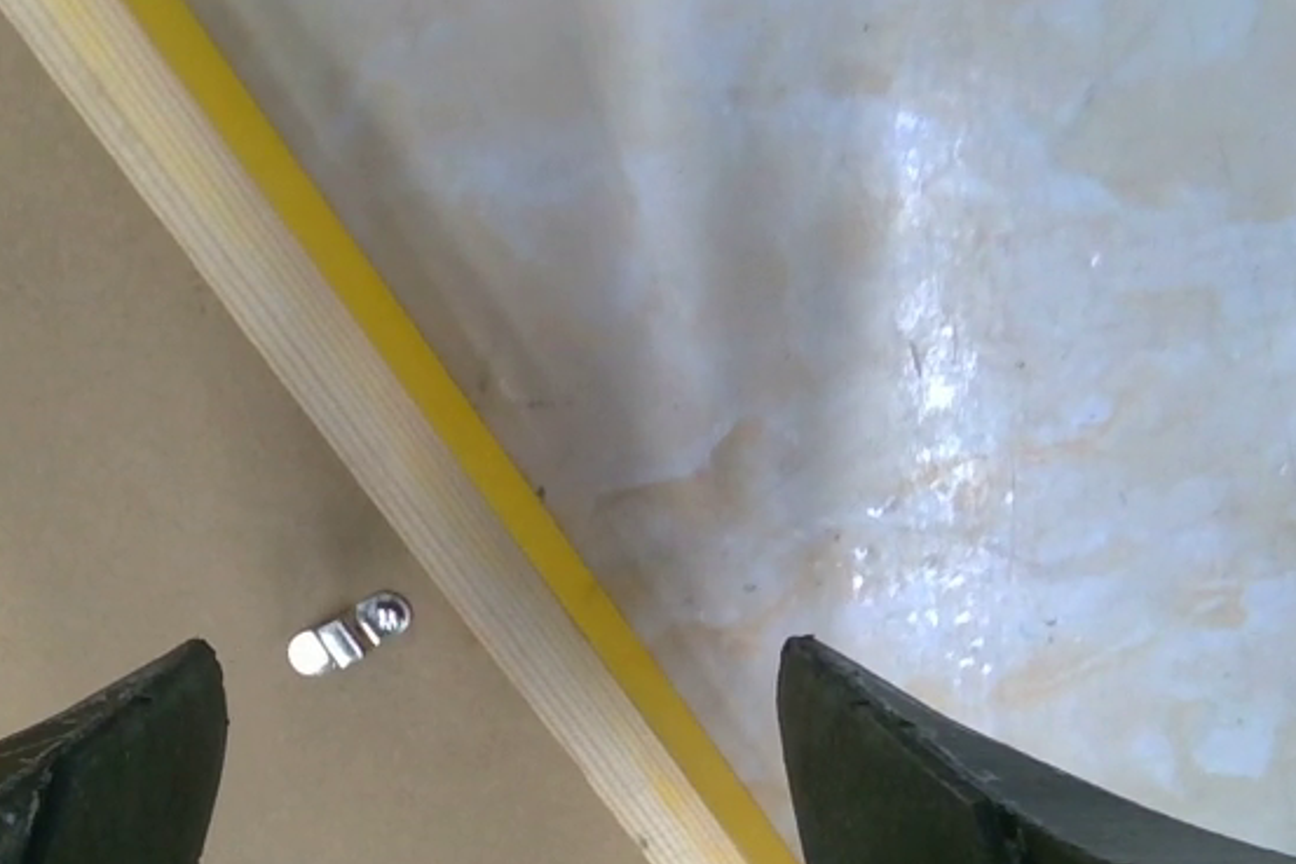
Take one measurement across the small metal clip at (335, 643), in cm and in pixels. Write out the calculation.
Real span ≈ 2.3 cm
Opposite edges: (294, 665), (408, 606)
Apparent span = √((408 - 294)² + (665 - 606)²) = 128 px
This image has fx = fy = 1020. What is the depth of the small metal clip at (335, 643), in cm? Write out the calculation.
Distance = focal length · real span / apparent span = 1020 · 2.3 / 128 = 18.3 cm
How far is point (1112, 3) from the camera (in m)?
0.130
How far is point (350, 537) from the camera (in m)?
0.176
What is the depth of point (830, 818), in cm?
12.3
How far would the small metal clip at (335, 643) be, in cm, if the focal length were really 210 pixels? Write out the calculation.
Distance = focal length · real span / apparent span = 210 · 2.3 / 128 = 3.8 cm
